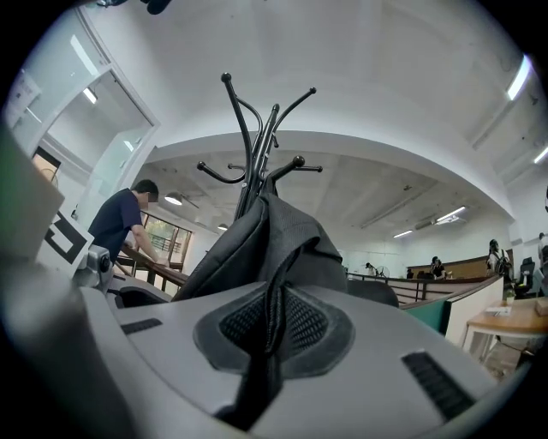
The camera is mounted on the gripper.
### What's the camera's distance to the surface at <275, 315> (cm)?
9.4 centimeters.

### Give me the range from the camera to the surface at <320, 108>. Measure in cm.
89.7 centimeters.

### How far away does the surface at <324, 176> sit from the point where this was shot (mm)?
3071 millimeters.

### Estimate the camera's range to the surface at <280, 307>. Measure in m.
0.096 meters.

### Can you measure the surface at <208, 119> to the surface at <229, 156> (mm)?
1606 millimeters.

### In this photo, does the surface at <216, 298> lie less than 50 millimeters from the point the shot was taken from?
Nope.

